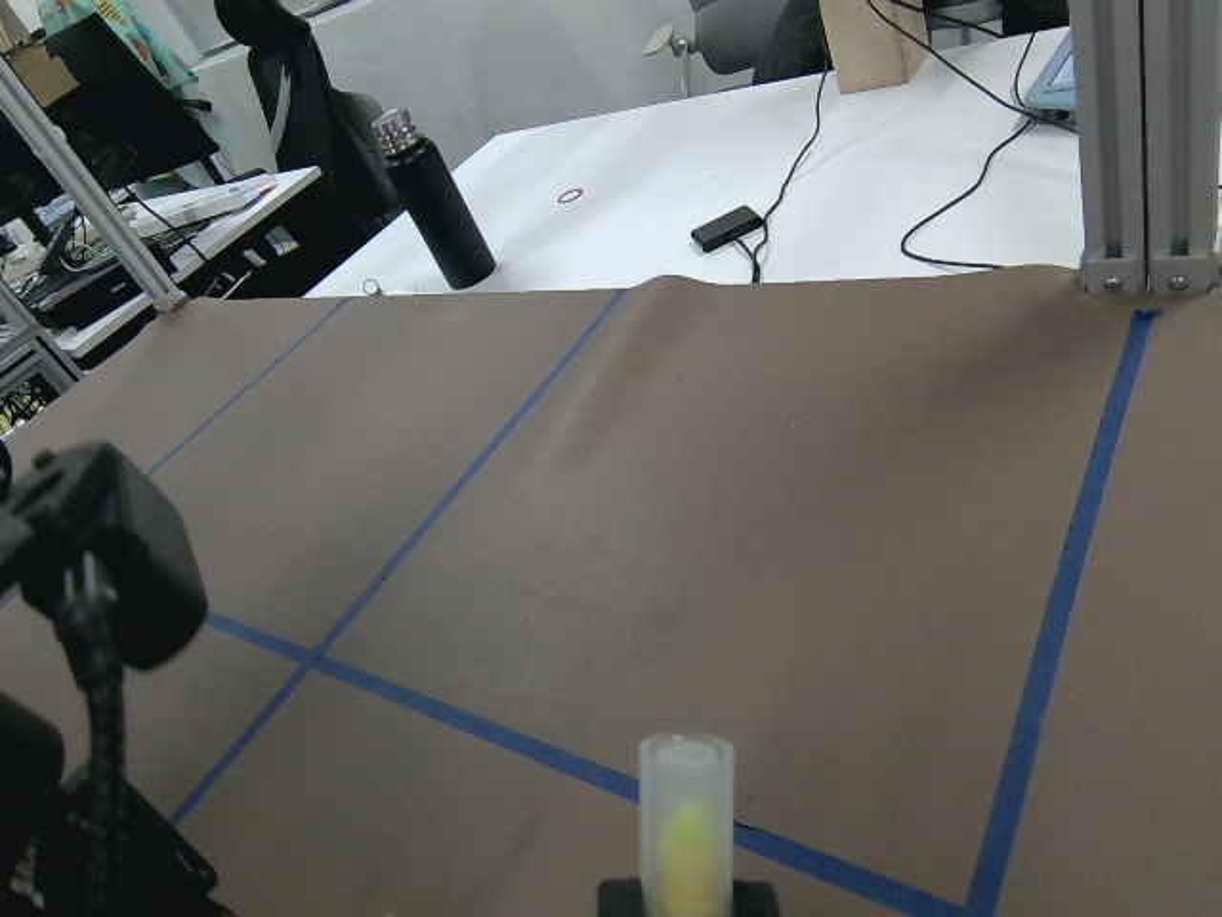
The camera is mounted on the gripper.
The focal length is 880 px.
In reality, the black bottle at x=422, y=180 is 6.8 cm wide.
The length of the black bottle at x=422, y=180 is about 22.8 cm.
